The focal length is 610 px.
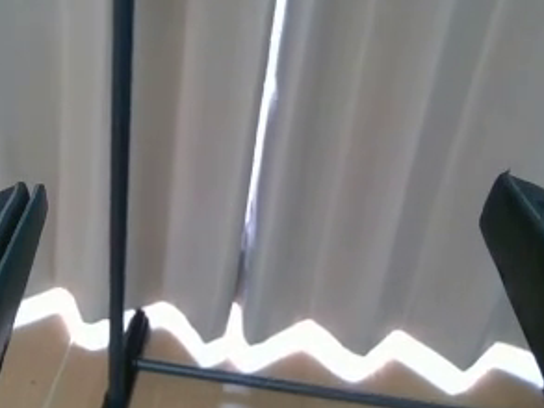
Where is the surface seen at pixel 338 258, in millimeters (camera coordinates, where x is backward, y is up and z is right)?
(-1023, -89, 106)

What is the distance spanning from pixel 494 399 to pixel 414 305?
0.210 meters

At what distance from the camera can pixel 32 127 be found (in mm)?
901

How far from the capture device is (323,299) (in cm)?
107.8

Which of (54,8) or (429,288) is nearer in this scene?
(54,8)

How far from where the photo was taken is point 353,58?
855mm

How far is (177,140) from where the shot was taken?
0.941 m

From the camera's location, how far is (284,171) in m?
0.906

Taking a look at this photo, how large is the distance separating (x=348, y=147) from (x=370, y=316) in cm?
30.4

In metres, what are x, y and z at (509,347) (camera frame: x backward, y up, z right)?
(-1.133, -0.258, 0.422)

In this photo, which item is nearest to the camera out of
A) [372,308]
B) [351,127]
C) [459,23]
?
[459,23]

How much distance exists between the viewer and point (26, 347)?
1026 millimetres

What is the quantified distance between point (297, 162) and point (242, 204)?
0.106 m

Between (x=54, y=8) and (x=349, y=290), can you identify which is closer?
(x=54, y=8)

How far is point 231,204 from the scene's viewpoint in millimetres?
929

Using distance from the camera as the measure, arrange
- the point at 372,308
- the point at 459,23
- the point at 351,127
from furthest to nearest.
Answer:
the point at 372,308
the point at 351,127
the point at 459,23

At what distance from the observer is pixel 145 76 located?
86.0cm

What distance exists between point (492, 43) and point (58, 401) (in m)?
0.827

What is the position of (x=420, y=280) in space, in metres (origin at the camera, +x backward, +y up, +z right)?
(-1.049, -0.128, 0.244)

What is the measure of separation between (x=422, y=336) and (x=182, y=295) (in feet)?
1.418

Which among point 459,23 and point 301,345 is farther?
point 301,345

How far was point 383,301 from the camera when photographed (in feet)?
3.398

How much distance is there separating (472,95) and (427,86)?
0.085 metres
